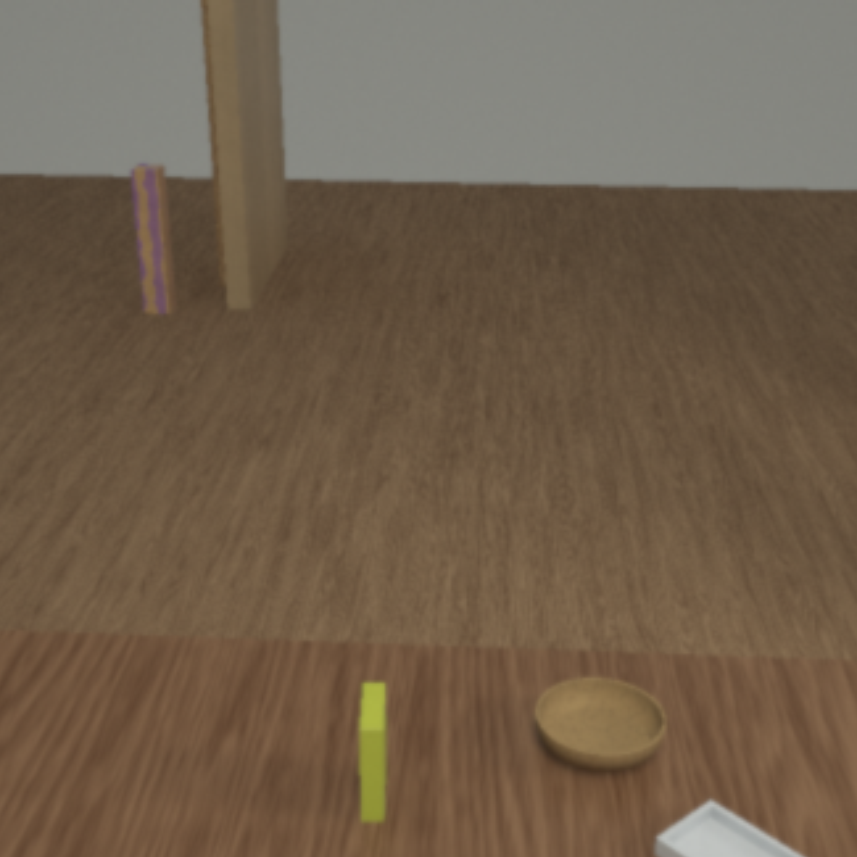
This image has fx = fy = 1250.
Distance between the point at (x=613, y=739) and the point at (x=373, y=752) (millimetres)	163
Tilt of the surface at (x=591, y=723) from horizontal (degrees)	0
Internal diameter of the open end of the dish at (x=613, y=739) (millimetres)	74
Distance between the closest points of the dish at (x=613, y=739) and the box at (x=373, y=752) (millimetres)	92
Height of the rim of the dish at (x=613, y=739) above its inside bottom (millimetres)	17
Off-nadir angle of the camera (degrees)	67
